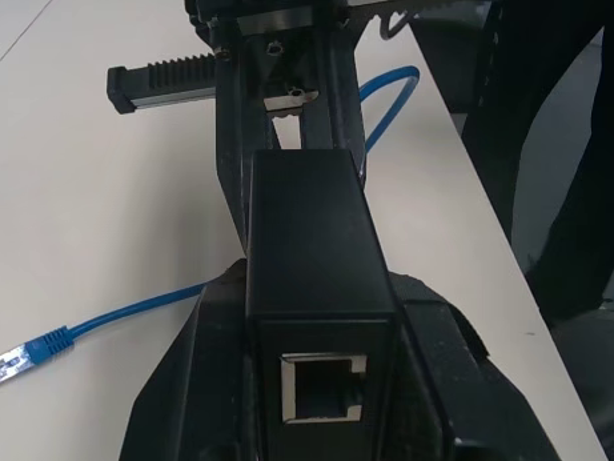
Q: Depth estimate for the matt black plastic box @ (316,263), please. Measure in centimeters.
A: Somewhere near 7.5 centimeters.
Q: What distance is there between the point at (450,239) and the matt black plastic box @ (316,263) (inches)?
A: Estimated: 10.0 inches.
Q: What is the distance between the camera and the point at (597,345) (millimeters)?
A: The camera is 382 millimeters from the point at (597,345).
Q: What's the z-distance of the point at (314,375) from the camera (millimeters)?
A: About 69 millimeters.
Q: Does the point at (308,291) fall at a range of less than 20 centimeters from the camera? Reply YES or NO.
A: YES
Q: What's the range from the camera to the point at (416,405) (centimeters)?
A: Around 6.3 centimeters.
